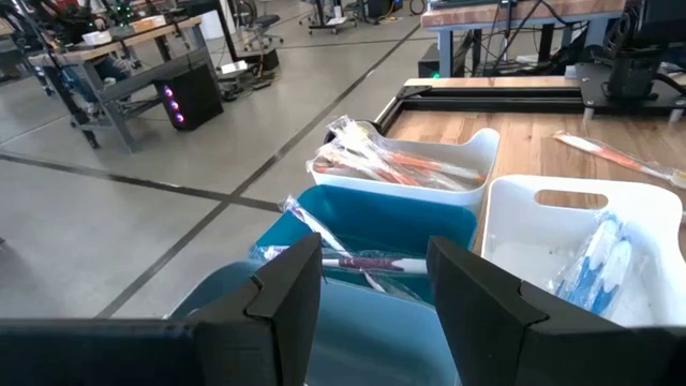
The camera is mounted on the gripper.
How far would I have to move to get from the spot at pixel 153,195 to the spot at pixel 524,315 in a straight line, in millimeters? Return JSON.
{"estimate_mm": 2712}
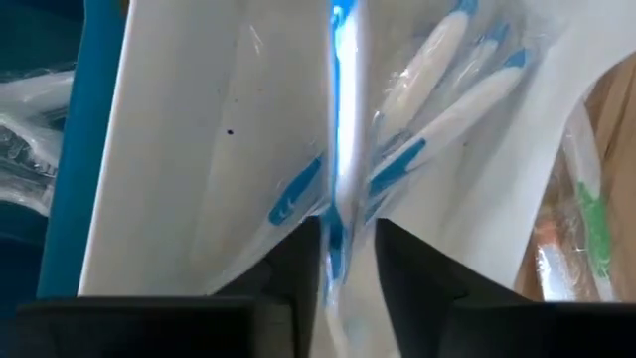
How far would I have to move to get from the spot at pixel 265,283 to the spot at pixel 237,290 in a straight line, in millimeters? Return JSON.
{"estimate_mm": 6}
